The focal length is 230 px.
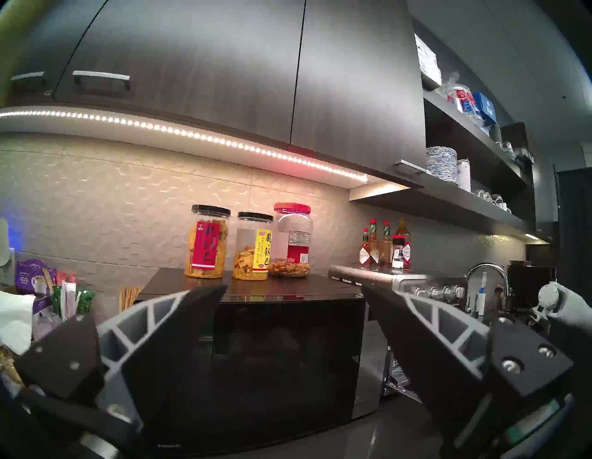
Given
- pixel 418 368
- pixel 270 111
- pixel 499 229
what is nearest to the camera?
pixel 418 368

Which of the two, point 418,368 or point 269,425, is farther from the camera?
point 269,425

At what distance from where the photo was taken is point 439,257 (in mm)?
1262

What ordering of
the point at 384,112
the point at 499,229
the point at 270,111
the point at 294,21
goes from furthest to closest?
the point at 499,229 > the point at 384,112 > the point at 294,21 > the point at 270,111

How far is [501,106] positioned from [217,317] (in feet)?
11.202

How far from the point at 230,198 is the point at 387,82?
597mm

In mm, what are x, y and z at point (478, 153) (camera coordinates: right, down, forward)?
(1011, -415, 1096)

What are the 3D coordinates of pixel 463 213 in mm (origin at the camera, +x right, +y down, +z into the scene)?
(784, -69, 967)

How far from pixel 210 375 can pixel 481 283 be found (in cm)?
192.0

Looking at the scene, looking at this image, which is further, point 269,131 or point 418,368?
point 269,131

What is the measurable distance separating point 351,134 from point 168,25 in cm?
45.9

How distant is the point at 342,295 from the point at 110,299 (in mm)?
649

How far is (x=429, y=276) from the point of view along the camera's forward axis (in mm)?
607

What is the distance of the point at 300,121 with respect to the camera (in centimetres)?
46.8

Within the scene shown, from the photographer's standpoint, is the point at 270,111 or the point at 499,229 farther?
the point at 499,229

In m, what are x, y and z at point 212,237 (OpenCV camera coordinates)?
(-0.192, 0.023, 0.519)

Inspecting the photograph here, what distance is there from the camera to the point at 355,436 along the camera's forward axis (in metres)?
0.407

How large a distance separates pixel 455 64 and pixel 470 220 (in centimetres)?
149.1

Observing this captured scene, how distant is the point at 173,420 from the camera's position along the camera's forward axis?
294 mm

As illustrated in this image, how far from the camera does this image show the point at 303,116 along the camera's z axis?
472 mm

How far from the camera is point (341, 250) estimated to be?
0.935m

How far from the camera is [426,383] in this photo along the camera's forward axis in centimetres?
6.8

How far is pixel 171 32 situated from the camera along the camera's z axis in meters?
0.354
